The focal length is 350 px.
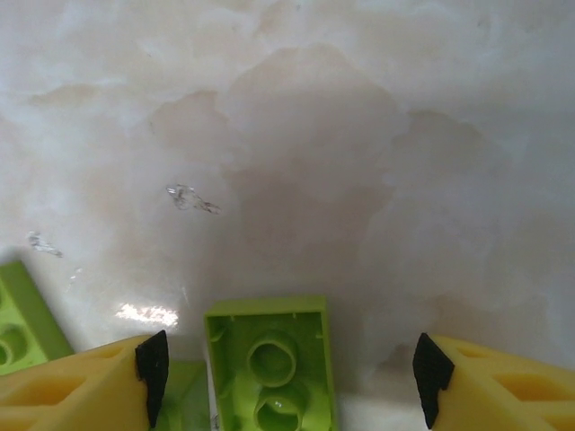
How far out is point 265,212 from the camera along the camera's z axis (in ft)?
0.327

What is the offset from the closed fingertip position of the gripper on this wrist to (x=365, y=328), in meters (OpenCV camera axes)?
(0.021, -0.004, 0.007)

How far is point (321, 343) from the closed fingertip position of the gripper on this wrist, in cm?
0.9

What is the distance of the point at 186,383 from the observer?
98 mm

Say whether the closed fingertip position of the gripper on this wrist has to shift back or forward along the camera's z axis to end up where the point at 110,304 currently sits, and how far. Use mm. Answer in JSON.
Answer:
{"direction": "forward", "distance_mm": 18}

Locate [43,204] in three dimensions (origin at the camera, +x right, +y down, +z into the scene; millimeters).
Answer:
(-76, -5, 110)

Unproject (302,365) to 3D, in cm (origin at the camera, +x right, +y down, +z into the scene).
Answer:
(0.4, 4.0, 9.7)

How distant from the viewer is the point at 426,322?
3.83 inches

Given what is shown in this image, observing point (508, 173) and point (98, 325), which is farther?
point (98, 325)

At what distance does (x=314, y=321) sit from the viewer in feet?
0.306

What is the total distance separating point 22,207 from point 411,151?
119 mm

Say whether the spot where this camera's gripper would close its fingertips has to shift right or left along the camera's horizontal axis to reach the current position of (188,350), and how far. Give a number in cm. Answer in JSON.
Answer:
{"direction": "left", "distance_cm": 3.2}

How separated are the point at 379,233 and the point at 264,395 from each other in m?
0.054

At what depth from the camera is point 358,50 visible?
0.090 meters

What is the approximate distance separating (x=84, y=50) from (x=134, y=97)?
20mm

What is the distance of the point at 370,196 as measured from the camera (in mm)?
95

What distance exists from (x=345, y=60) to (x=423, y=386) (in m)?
0.085

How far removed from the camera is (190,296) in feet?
0.350

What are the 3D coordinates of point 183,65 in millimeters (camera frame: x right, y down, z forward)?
(-29, -43, 97)

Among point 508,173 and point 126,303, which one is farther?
point 126,303

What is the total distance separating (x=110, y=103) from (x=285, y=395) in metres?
0.096

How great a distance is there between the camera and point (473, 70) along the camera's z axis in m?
0.087

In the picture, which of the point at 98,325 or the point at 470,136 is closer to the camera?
the point at 470,136

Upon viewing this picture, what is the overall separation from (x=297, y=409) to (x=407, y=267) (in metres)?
0.049

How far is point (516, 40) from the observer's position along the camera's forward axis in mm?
84
